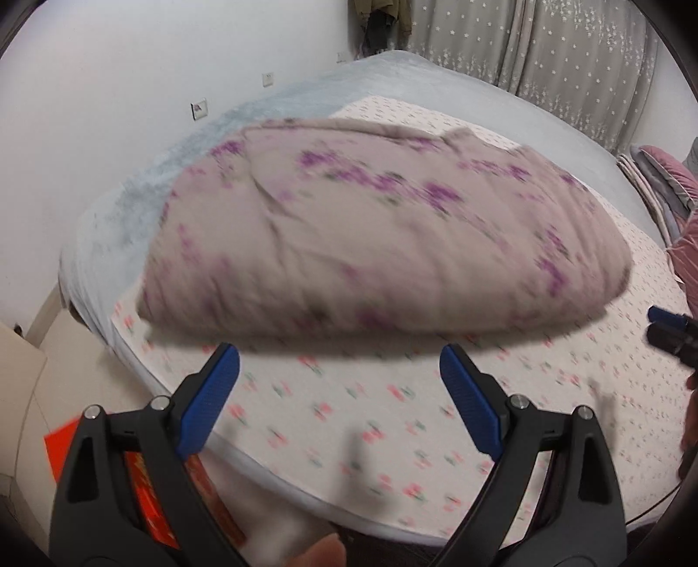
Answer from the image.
What's the distance from my viewpoint to the cherry-print sheet @ (393, 415)? [inches] Just the number.
=> 7.6
How far into the scene is the folded floral quilt @ (371, 244), counting from the camera? [inches] Just the number.
=> 7.4
What's the range from the camera to the spot at (330, 181)? [inches] Just the number.
=> 9.0
Hey, which is nearer the camera, the spot at (133, 261) or the spot at (238, 254)?
=> spot at (238, 254)
Checking: how far is the spot at (165, 81) from my camera right now? [inches] Just the number.
=> 27.4
Tell me how far into the scene the spot at (241, 375) sits, measured from the camera. [inches] Just the number.
=> 8.1
Need depth of the spot at (506, 77) from the camera. [inches] Just the number.
=> 54.2
Depth estimate for the spot at (277, 148), please. [inches] Just the number.
=> 11.0
